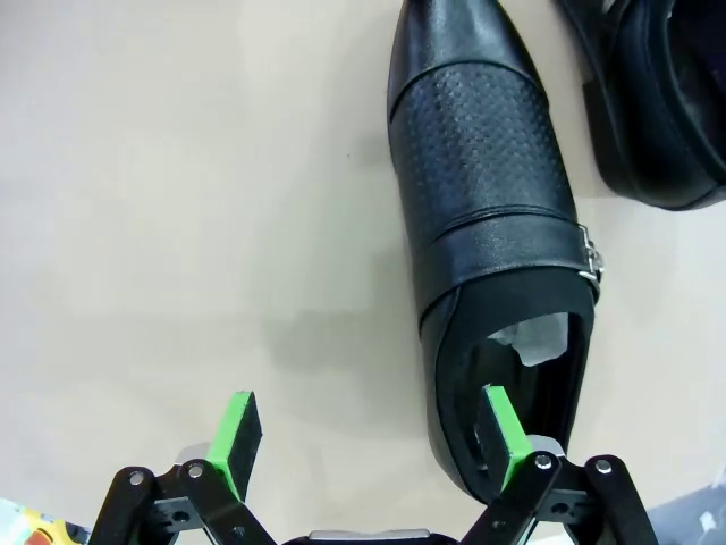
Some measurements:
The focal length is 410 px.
Say the depth of the spot at pixel (355,100). Use cm. -> about 20.5cm
Depth to the spot at pixel (377,391), please. Use cm. -> about 24.2cm
How far back from the lens is the spot at pixel (33,390)? Use cm. -> about 23.8cm
At what distance from the camera does the buckled shoe at (482,194) appear? Use cm. -> about 14.9cm
Which is closest to the camera between the spot at pixel (271,45) and the spot at pixel (670,352)? -> the spot at pixel (271,45)
How far back from the lens is the spot at pixel (604,244)? Use cm. -> about 22.6cm
Camera distance of the spot at pixel (67,64)? Use cm. -> about 18.9cm
